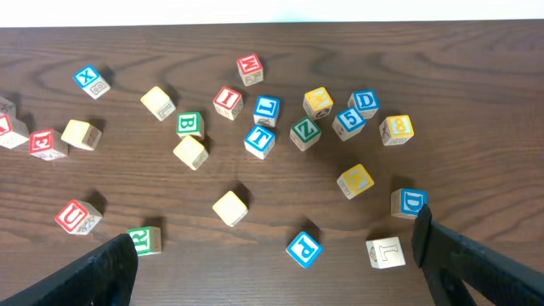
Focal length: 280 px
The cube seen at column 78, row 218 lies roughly 33 cm from the fingertips.
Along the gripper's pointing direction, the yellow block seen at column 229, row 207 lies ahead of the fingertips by 20 cm.
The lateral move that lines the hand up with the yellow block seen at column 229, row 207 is 5 cm left.
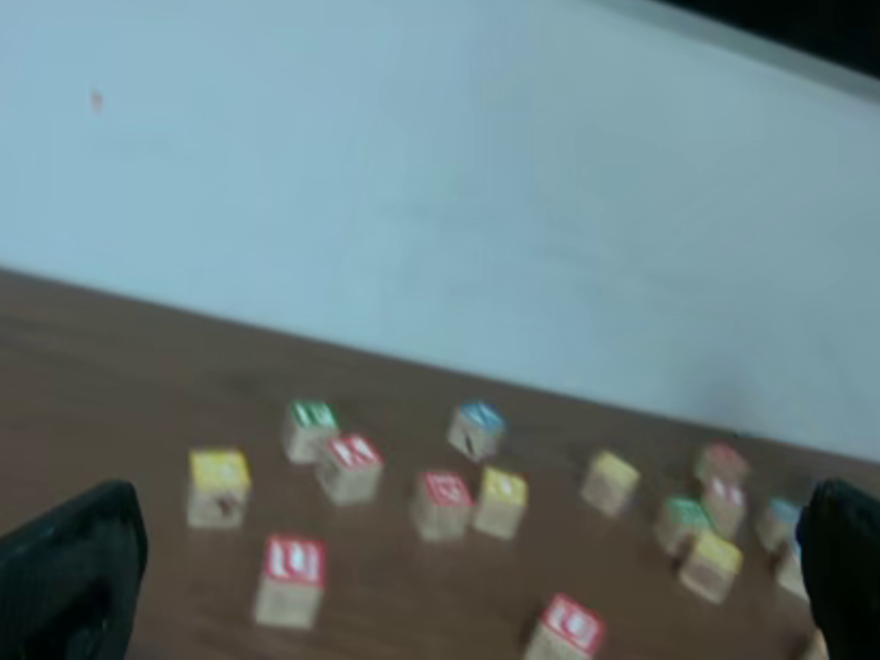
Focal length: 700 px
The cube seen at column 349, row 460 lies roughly 38 cm from the fingertips.
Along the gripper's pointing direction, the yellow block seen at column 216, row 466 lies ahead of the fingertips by 25 cm.
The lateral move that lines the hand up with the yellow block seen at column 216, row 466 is 15 cm left.
